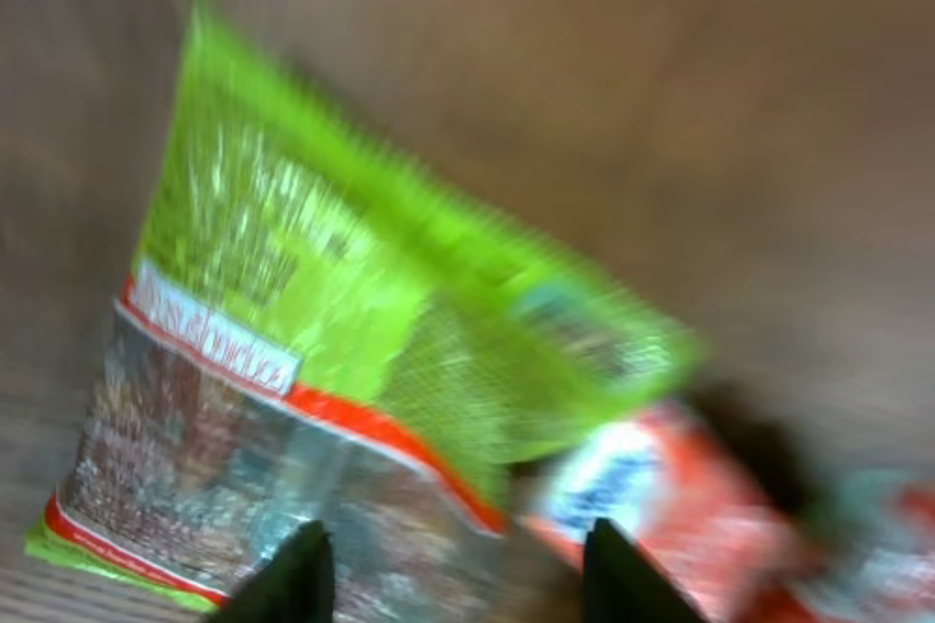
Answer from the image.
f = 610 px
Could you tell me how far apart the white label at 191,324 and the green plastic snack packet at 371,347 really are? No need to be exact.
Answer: 5 centimeters
